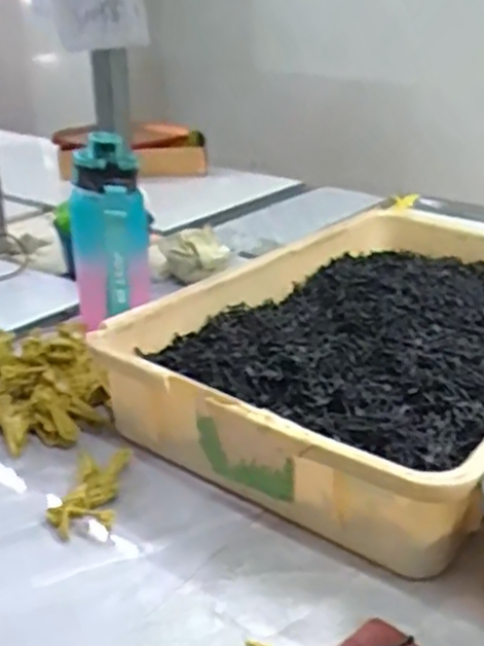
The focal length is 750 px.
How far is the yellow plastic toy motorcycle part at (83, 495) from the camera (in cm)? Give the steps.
Edge pixels: (87, 453), (64, 540)
Actual size ≈ 7.2 cm
Apparent size = sqrt((87 - 64)^2 + (540 - 453)^2) = 90 px
Depth = focal length * actual size / apparent size = 750 * 7.2 / 90 = 60.0 cm
